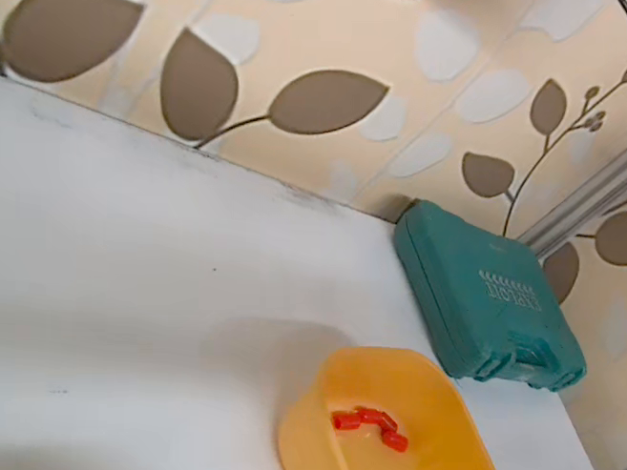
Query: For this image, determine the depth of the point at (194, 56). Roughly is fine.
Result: 55 cm
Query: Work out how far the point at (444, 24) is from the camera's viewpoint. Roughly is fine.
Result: 60 cm
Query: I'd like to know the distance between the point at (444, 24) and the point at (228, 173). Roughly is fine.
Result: 23 cm
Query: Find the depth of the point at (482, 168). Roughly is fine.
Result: 77 cm
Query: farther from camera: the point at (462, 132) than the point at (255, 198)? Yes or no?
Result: Yes
